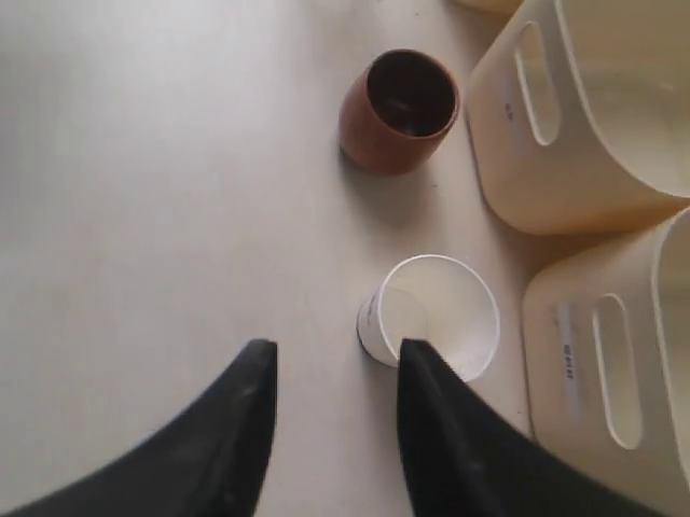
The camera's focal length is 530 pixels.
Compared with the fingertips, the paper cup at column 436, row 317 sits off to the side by 2.6 in to the right.
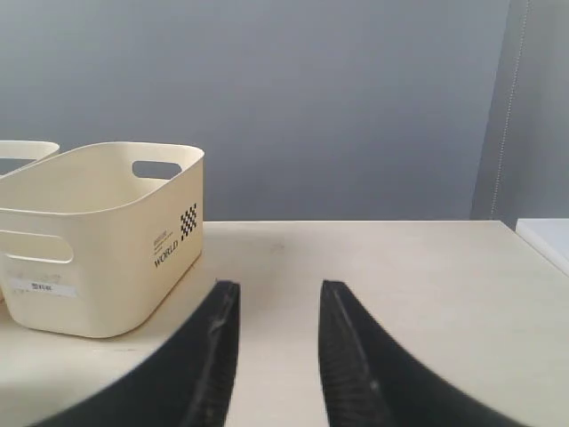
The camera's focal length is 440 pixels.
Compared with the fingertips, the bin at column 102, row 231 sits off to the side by 6.2 in to the left.
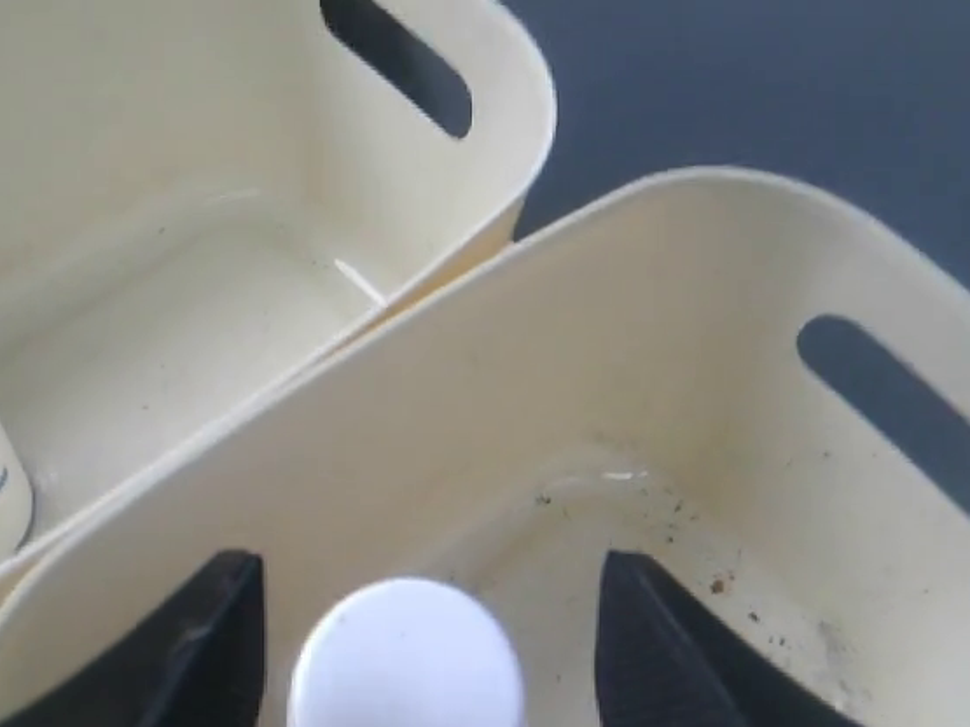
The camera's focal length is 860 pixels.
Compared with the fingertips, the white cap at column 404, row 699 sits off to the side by 0.2 in to the left.
